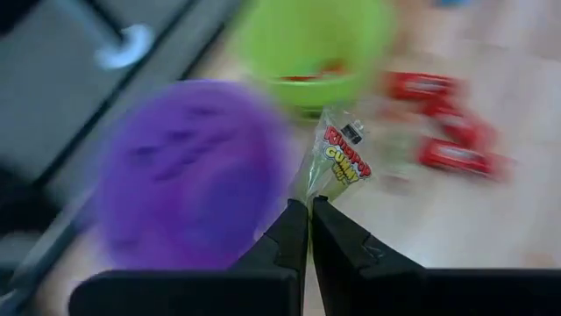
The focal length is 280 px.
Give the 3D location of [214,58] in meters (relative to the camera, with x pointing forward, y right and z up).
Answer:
(0.432, -0.105, 0.156)

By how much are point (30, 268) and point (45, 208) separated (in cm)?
118.8

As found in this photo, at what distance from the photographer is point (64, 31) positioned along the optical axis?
180.9 centimetres

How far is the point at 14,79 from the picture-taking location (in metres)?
1.733

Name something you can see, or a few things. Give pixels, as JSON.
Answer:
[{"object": "small clear gummy candy packet", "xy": [340, 162]}]

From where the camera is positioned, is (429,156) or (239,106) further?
(429,156)

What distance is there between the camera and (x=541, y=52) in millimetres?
350

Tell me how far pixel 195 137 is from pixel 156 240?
0.379 feet

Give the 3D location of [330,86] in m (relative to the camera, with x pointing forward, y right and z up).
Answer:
(0.269, 0.045, 0.071)

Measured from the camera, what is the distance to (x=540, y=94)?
332 millimetres

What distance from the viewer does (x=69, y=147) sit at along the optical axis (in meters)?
1.483

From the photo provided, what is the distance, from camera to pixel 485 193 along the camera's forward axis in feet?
1.004

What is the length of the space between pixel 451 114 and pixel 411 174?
0.084m

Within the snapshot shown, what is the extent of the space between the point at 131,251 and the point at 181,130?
127mm

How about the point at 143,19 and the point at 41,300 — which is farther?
the point at 143,19

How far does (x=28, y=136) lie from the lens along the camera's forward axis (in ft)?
5.114

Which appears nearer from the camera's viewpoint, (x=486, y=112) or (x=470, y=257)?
(x=470, y=257)

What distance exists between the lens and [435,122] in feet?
1.115
